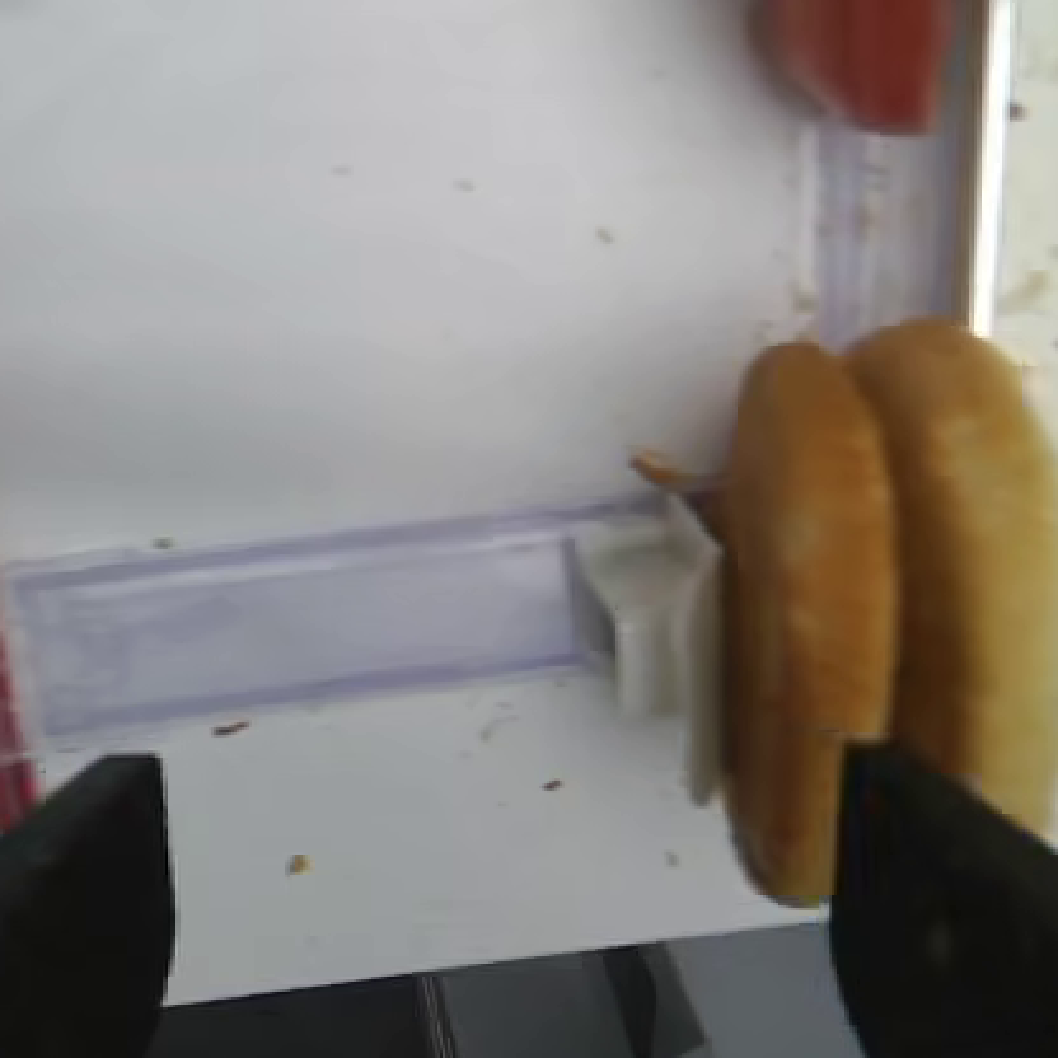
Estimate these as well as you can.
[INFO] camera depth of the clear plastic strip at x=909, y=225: 23.0 cm
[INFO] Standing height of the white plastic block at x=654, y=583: 5.8 cm
